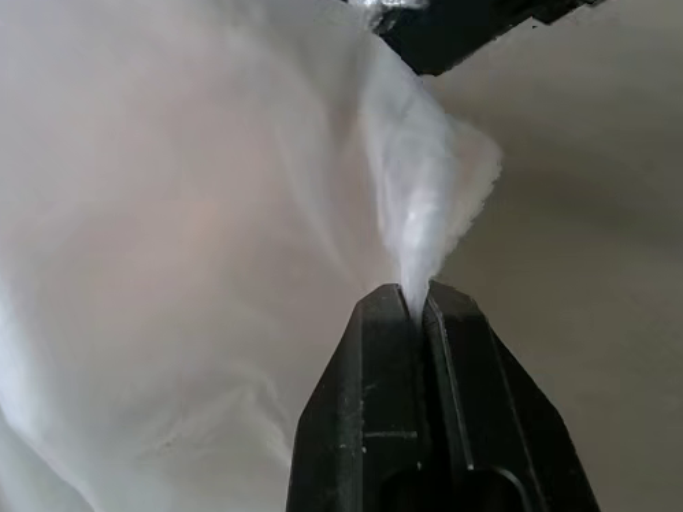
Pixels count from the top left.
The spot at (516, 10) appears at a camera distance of 14.9cm.
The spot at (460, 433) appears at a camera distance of 5.9cm.
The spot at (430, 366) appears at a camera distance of 6.9cm.
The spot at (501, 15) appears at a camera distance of 14.8cm.
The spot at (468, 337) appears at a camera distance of 7.1cm.
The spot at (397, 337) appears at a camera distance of 7.3cm.
